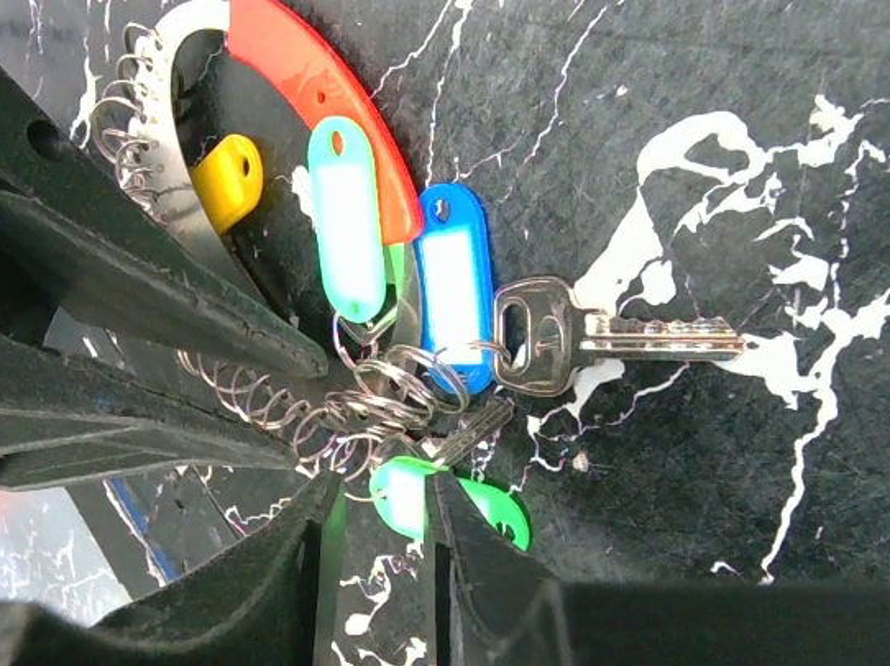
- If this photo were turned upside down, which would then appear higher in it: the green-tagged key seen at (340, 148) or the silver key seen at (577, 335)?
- The silver key
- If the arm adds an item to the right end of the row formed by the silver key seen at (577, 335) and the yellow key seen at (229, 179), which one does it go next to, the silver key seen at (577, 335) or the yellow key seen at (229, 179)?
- The silver key
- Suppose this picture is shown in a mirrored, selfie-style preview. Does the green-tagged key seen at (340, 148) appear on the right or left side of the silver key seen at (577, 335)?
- Right
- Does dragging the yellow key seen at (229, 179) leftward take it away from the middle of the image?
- Yes
